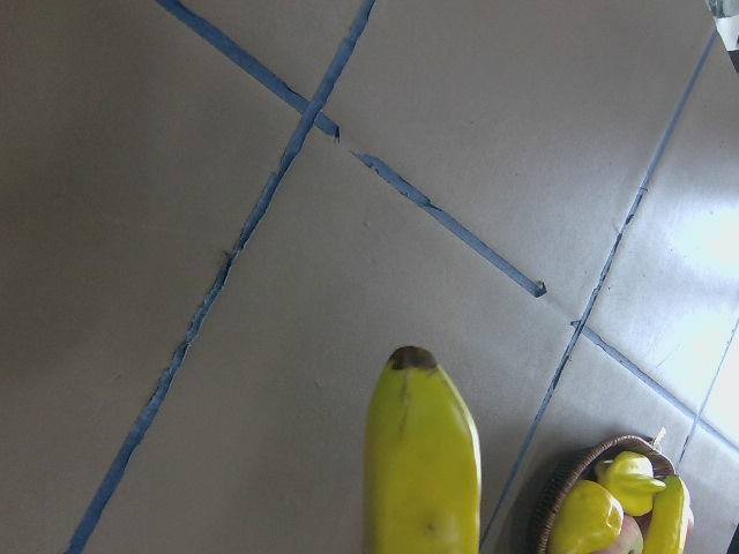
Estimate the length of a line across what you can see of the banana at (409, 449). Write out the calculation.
Physical size ≈ 3.0 cm
Endpoints: (365, 449), (478, 451)
Apparent size = sqrt((478 - 365)^2 + (451 - 449)^2) = 113 px
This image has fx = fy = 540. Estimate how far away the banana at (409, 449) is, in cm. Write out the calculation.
Depth = focal length * physical size / apparent size = 540 * 3.0 / 113 = 14.3 cm
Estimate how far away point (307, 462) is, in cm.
41.4
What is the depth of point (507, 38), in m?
0.446
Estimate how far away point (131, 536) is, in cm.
34.3
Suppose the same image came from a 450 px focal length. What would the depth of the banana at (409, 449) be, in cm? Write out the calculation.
Depth = focal length * physical size / apparent size = 450 * 3.0 / 113 = 11.9 cm
